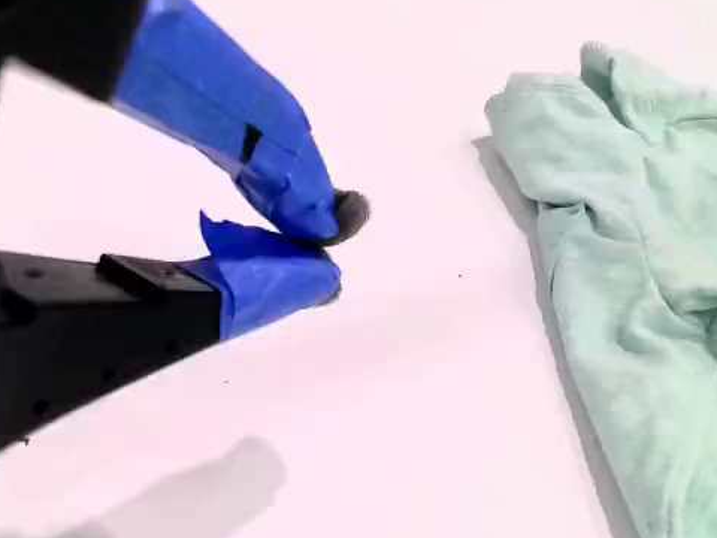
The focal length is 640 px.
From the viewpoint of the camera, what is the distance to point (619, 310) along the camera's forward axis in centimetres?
16.2

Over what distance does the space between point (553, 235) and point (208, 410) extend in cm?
11.6

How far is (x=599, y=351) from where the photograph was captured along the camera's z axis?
15.3cm

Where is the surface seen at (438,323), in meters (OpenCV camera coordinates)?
(0.023, 0.017, 0.179)

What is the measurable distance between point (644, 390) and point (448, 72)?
26.3 cm

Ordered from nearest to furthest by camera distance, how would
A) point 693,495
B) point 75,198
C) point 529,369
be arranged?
point 693,495 < point 529,369 < point 75,198

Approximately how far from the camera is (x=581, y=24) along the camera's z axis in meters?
0.42

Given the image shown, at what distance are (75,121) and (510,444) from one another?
10.36 inches

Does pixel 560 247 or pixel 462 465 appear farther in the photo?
pixel 560 247

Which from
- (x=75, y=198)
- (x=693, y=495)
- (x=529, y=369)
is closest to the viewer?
(x=693, y=495)

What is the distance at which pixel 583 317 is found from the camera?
0.536 ft

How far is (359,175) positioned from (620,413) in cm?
15.4

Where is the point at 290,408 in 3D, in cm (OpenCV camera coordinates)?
(-1.6, 3.7, 15.7)

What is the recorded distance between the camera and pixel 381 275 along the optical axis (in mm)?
200

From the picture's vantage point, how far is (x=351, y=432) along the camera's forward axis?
15.0cm

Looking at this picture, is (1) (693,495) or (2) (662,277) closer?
(1) (693,495)

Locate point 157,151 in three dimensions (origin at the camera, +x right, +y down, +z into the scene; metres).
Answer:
(-0.085, -0.055, 0.283)

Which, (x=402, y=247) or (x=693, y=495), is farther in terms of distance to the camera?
(x=402, y=247)

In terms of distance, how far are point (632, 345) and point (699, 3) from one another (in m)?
0.40

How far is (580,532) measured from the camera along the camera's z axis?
12.5 centimetres

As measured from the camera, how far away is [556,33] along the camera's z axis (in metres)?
0.41

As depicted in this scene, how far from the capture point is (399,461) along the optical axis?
0.14 metres

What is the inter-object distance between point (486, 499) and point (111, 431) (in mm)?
88
